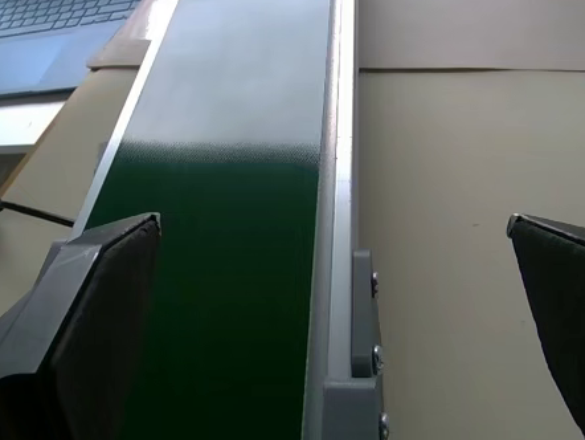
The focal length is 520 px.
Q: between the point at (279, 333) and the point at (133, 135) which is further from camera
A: The point at (133, 135).
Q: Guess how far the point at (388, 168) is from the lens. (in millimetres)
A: 243 mm.
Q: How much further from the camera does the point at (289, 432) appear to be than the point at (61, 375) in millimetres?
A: 58 mm.
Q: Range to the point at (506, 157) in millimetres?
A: 237 mm.
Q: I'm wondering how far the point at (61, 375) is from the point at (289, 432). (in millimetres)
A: 71 mm.
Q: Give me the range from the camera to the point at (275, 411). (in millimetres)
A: 123 mm.
